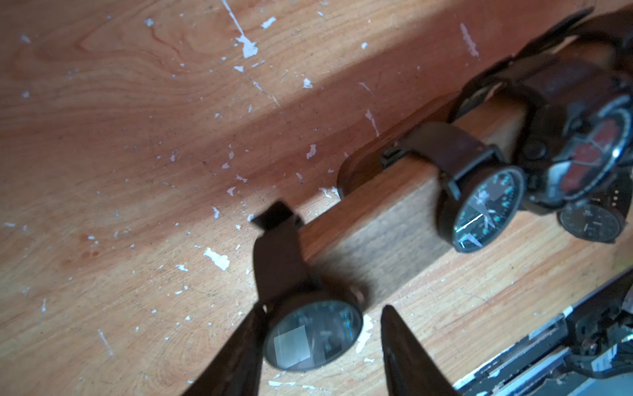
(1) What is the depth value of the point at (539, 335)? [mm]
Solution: 228 mm.
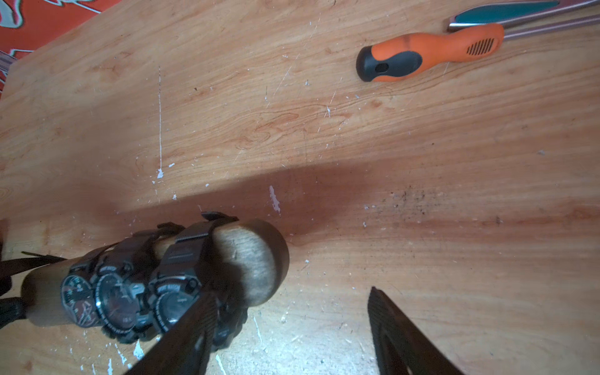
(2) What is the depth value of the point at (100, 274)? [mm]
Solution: 156 mm.
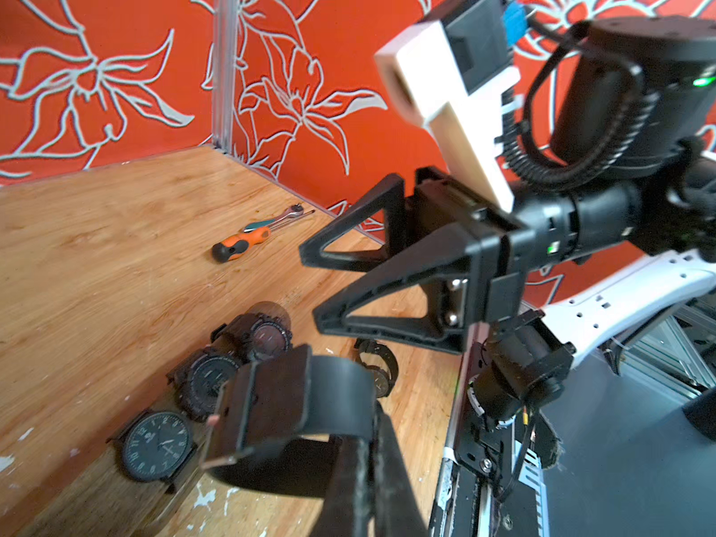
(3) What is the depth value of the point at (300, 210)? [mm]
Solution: 586 mm.
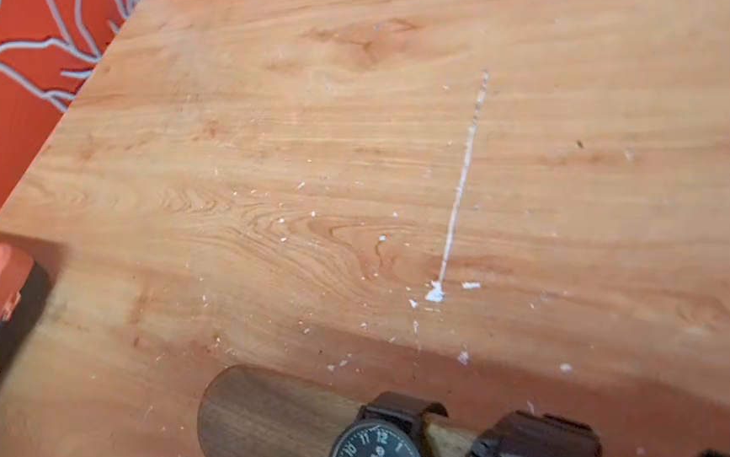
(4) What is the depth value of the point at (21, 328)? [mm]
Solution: 434 mm.
